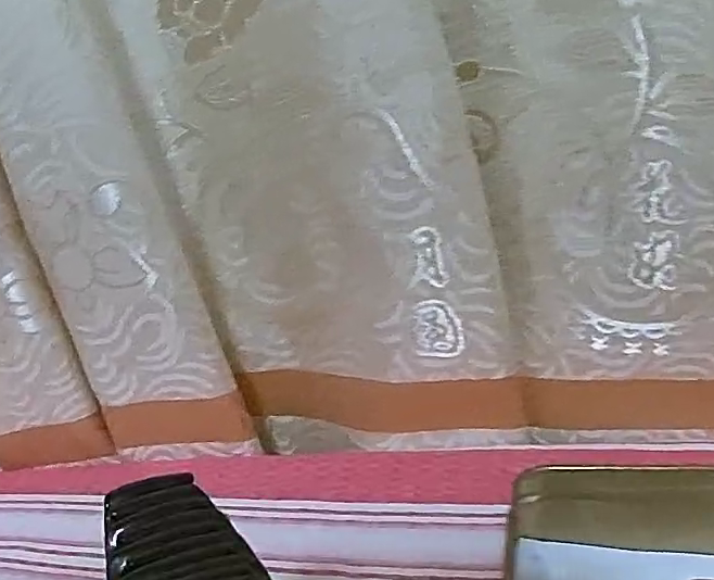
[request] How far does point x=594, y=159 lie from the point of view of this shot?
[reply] 31.1 cm
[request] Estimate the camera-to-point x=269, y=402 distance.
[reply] 39.2 cm
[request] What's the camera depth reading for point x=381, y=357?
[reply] 35.5 cm
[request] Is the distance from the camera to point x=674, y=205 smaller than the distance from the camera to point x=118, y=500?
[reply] no
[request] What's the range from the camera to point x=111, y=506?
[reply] 12.3 cm
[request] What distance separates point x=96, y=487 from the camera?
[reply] 36.0 cm
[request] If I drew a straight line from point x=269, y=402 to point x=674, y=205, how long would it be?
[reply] 25.5 cm
